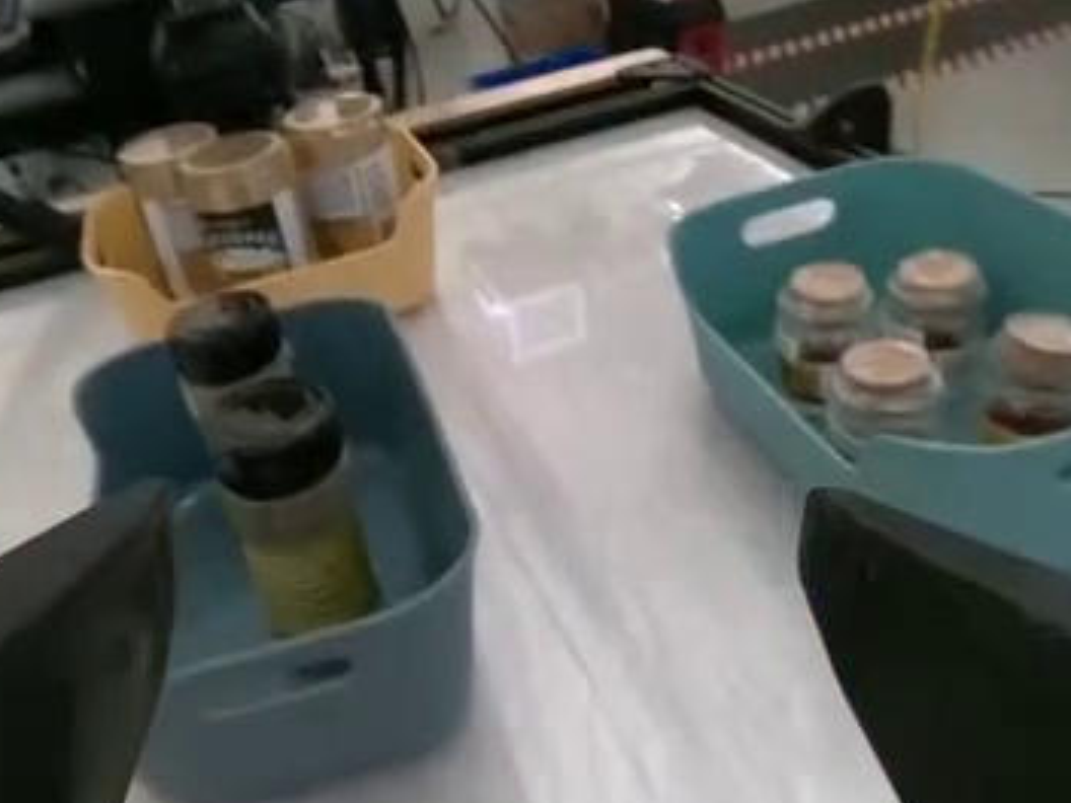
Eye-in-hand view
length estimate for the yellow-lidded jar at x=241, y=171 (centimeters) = 8.9
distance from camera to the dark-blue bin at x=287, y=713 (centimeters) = 30.3
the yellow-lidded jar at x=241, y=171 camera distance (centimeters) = 54.3
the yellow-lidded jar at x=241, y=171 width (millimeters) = 59
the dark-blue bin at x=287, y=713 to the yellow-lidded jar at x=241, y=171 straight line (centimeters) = 32.5
